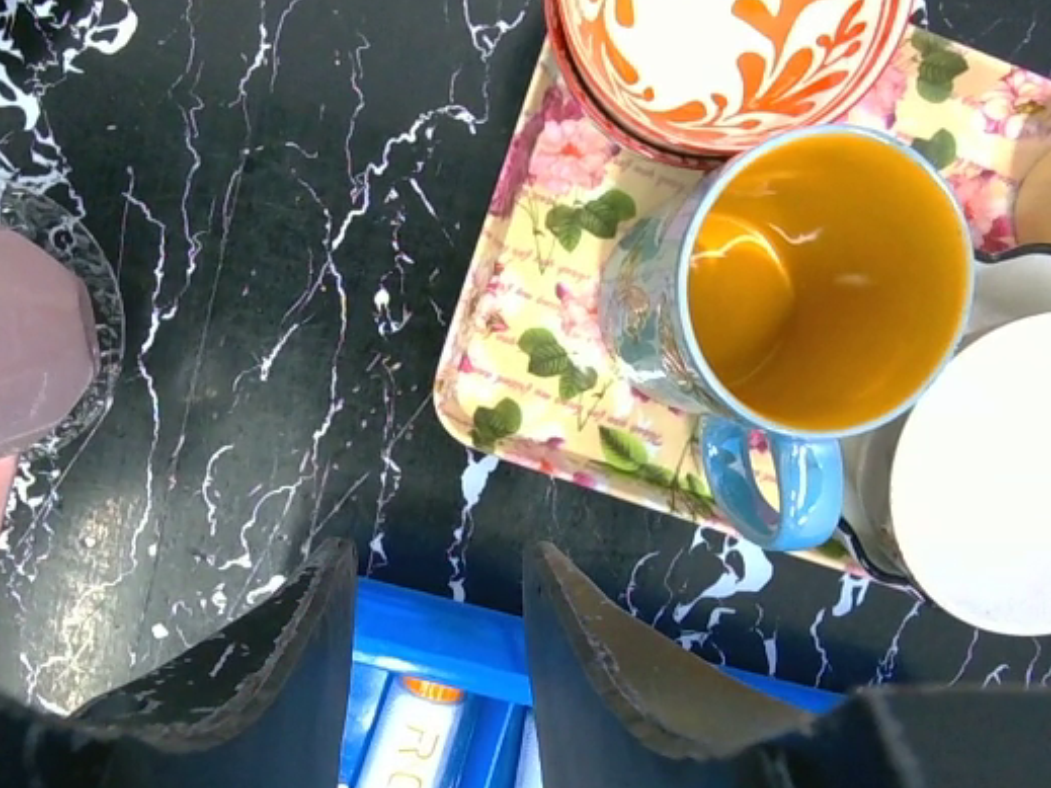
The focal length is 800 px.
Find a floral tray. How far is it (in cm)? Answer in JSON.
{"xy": [531, 391], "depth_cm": 33.6}
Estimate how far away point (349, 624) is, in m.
0.135
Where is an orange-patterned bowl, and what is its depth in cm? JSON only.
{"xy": [707, 59], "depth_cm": 29.5}
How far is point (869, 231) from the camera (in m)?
0.245
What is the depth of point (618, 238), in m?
0.328
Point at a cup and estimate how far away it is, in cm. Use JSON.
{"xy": [792, 302], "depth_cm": 31.9}
